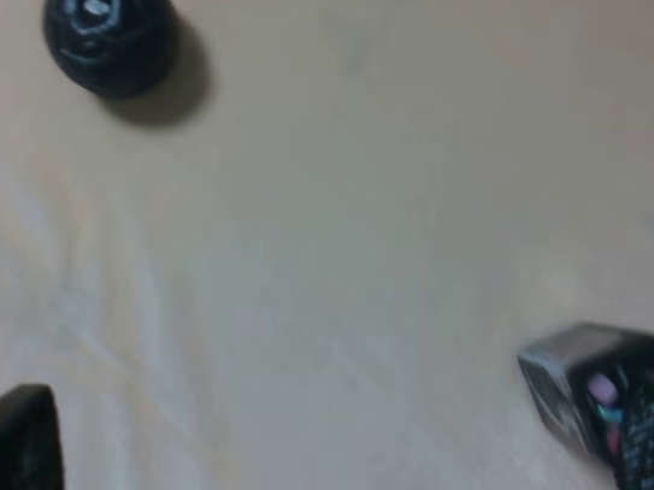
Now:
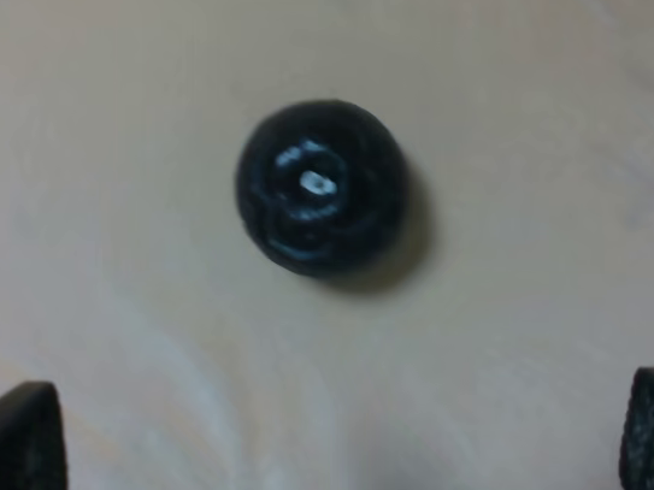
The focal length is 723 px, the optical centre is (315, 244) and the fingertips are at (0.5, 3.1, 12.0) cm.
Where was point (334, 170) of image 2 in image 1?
out of view
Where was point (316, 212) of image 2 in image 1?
[96, 27]
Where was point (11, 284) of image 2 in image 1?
out of view
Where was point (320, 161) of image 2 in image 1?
out of view
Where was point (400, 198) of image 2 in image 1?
[162, 22]
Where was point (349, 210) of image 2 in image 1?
[120, 24]
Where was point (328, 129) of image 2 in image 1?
out of view
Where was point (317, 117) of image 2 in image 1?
out of view
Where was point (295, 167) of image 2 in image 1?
out of view
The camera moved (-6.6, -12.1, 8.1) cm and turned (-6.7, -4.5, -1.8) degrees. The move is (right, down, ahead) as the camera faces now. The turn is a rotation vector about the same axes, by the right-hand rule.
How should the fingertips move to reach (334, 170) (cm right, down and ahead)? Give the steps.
In image 1: out of view, so can't triangulate
Depth ≈ 22.3 cm
Right of the camera = (x - centre x) · depth / focal length = (334 - 315) · 22.3 / 723 = 0.6 cm
Down from the camera = (y - centre y) · depth / focal length = (170 - 244) · 22.3 / 723 = -2.3 cm
From the fingertips = (right, down, depth) - fingertips = (0.6, -2.3, 22.3) - (0.5, 3.1, 12.0) = (0.1, -5.4, 10.3) cm
Would closing now pinch that exact spot? no
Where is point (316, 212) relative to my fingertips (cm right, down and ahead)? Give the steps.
In image 1: (96, 27)
Lens distortion: small
Corrected for the turn = (96, 27) rotated by (6.7, 4.5, 1.8) degrees = (157, -70)
Parallax in y = -70 - 212 = -282 px
Pixels from centre = -70 - 244 = -314 px
Depth = (focal length · move down - pixels from centre · move ahead) / parallax = (723 · (-12.1) - (-314) · 8.1) / (-282) = (-8748.3 - (-2543.4)) / (-282) = -6204.9 / (-282) = 22.0 cm
Right of the camera = (x - centre x) · depth / focal length = (316 - 315) · 22.0 / 723 = 0.0 cm
Down from the camera = (y - centre y) · depth / focal length = (212 - 244) · 22.0 / 723 = -1.0 cm
From the fingertips = (right, down, depth) - fingertips = (0.0, -1.0, 22.0) - (0.5, 3.1, 12.0) = (-0.5, -4.1, 10.0) cm
Would closing now pinch that exact spot? no
